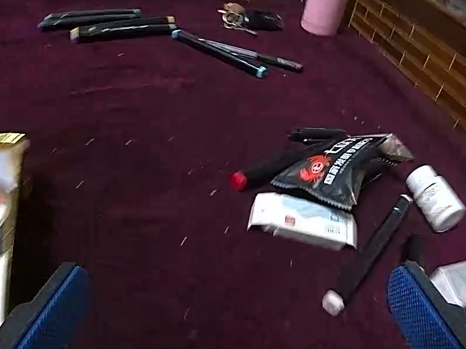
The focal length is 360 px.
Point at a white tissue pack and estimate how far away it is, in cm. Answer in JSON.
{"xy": [301, 223], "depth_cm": 26.1}
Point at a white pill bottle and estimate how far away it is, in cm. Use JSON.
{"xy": [435, 196], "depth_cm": 29.7}
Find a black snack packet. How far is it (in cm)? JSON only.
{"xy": [336, 167], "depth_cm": 29.3}
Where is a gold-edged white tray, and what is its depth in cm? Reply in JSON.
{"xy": [13, 171], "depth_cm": 21.5}
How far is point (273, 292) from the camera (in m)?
0.227
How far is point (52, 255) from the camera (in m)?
0.213
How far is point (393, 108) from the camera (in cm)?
44.9
